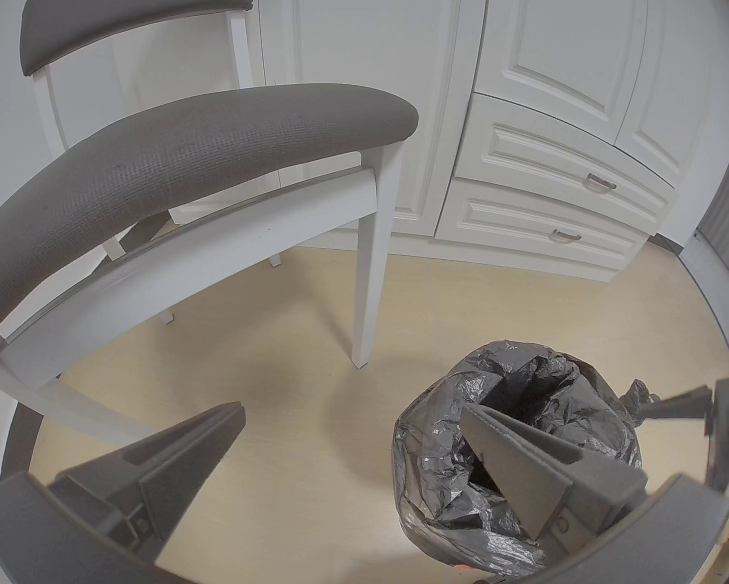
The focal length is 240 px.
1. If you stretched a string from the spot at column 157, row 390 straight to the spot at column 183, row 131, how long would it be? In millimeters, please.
553
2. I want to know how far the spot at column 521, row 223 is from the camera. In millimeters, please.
565
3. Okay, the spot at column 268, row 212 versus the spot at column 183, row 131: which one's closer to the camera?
spot at column 183, row 131
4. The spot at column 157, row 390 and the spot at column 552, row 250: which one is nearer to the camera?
spot at column 157, row 390
